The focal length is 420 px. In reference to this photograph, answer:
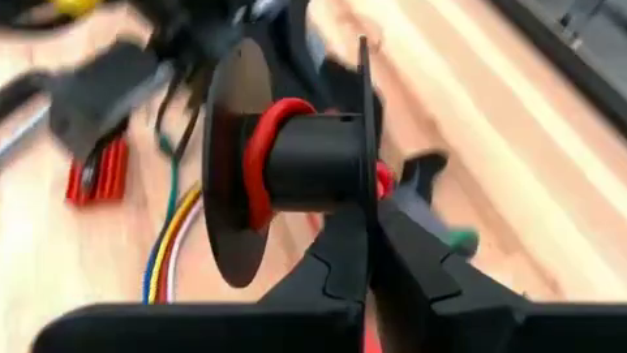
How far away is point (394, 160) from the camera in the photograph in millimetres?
380

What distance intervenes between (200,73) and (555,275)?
298mm

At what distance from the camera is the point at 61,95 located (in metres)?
0.142

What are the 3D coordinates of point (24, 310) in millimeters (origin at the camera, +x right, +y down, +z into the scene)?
(-227, 105, 342)

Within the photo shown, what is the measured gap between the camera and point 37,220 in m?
0.378

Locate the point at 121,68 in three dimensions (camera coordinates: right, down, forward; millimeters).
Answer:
(-69, -39, 152)

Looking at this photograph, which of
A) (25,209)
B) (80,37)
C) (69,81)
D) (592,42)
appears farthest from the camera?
(592,42)

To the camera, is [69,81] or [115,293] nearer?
[69,81]

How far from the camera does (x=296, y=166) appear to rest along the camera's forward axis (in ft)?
0.367

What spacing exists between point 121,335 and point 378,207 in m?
0.068

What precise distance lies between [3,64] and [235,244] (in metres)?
0.511

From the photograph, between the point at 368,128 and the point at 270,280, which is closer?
the point at 368,128

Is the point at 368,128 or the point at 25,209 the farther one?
the point at 25,209

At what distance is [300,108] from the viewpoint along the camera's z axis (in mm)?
123

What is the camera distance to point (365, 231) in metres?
0.085

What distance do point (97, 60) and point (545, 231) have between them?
33.7cm

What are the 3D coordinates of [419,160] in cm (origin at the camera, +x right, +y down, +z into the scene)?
(8.9, -1.4, 35.4)

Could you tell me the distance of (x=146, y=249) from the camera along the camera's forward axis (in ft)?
1.174

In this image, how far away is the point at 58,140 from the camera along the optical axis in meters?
0.162

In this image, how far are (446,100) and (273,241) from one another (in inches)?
8.43

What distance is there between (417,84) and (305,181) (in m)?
0.338

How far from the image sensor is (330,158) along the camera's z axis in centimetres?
11.1

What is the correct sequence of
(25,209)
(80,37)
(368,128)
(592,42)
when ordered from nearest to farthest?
1. (368,128)
2. (25,209)
3. (80,37)
4. (592,42)
